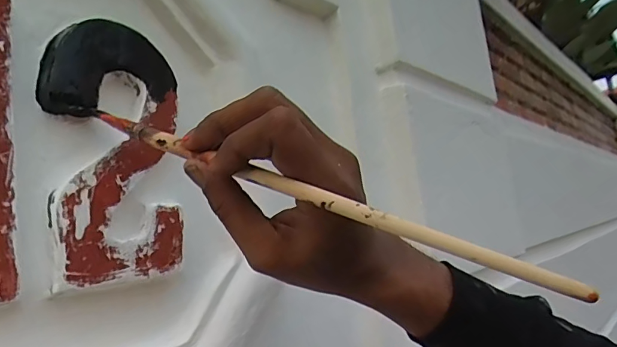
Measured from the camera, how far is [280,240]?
0.245 meters

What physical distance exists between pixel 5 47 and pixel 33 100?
1.50 inches

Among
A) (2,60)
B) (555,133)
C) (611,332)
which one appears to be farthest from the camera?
(611,332)

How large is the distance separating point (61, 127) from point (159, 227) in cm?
10.1

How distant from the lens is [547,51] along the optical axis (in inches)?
58.15

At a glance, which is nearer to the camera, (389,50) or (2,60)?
(2,60)

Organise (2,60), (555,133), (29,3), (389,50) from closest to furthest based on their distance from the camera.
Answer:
1. (2,60)
2. (29,3)
3. (389,50)
4. (555,133)

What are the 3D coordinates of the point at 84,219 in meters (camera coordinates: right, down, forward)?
(-0.153, 0.032, 0.305)

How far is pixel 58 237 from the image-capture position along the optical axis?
0.959 feet

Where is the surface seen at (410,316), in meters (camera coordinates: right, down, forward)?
(0.065, 0.092, 0.287)

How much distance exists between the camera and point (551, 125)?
4.823 feet

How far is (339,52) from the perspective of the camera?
59.0 centimetres

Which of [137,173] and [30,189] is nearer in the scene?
[30,189]

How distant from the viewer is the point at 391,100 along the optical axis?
58.4 cm

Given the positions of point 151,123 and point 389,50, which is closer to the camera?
point 151,123

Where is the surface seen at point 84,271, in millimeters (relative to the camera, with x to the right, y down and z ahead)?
(-151, 66, 299)

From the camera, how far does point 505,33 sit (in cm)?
127.5

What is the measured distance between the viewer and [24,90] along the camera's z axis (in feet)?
1.007

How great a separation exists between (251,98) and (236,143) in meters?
0.031

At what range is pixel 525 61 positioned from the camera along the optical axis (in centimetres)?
135.6

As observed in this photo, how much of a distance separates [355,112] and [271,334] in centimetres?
30.2

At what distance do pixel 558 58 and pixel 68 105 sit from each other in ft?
5.448
